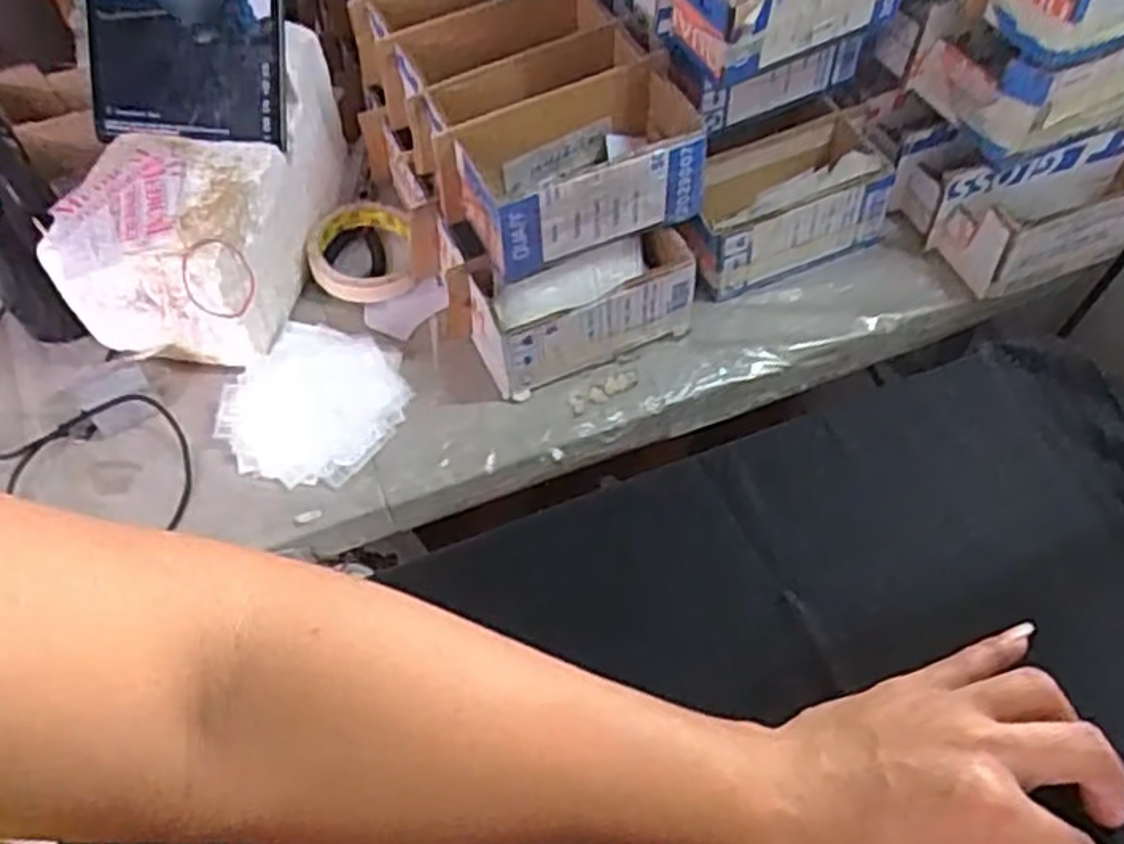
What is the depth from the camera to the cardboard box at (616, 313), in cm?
69.0
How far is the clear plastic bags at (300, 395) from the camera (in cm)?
69.5
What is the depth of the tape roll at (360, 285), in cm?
76.7
